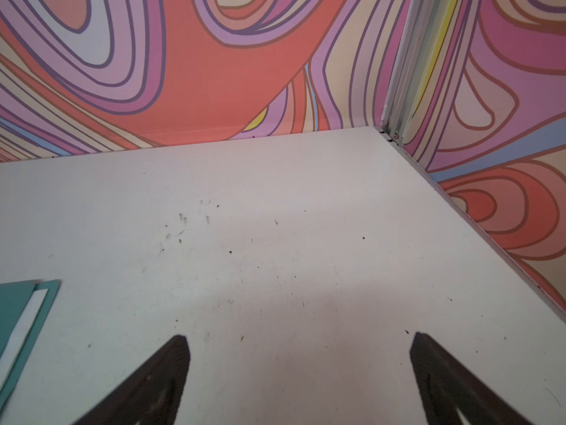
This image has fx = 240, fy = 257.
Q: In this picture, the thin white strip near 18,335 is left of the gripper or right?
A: That's left.
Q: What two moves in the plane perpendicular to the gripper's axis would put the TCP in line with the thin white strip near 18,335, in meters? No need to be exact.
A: Move the gripper 0.20 meters to the left and 0.07 meters down.
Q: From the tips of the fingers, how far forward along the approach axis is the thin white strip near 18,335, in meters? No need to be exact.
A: It's 0.06 meters.
